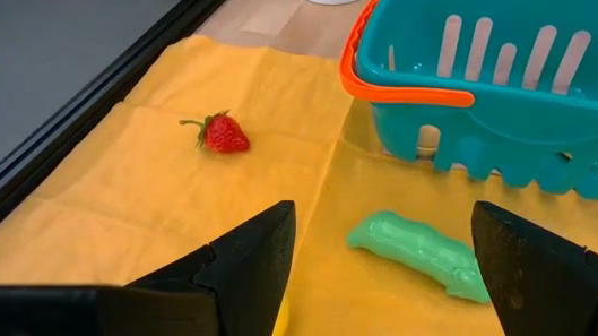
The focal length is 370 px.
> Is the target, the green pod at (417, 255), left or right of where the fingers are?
right
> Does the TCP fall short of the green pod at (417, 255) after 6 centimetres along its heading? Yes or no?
yes
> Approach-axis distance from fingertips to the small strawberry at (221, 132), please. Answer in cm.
17.4 centimetres
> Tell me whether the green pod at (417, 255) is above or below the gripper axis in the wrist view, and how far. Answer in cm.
down by 7.3 centimetres
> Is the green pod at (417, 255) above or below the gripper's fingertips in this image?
below
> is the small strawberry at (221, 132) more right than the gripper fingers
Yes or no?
no
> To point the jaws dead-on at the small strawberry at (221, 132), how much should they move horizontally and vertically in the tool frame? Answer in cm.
left by 11.2 centimetres, down by 2.6 centimetres
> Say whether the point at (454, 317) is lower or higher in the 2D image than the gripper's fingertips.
lower
